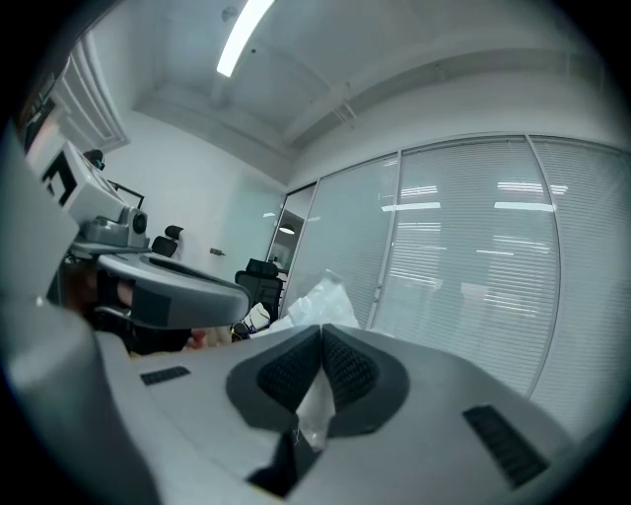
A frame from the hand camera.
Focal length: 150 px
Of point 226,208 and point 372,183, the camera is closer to point 372,183.
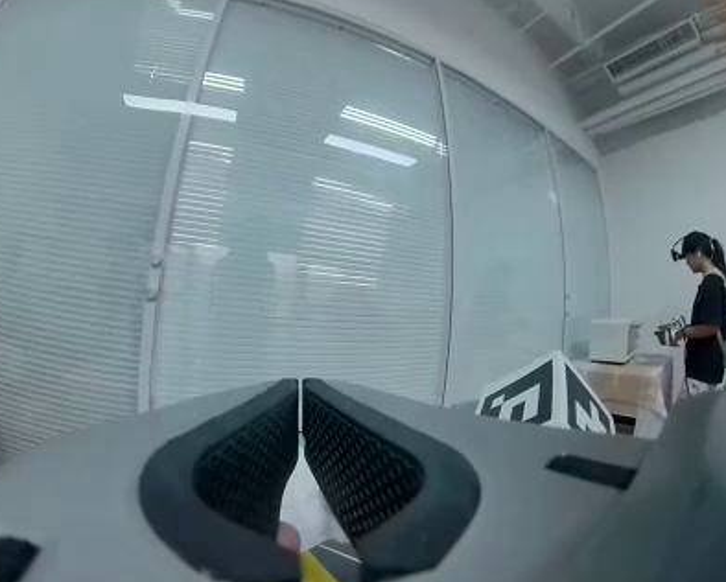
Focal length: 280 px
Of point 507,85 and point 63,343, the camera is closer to point 63,343.
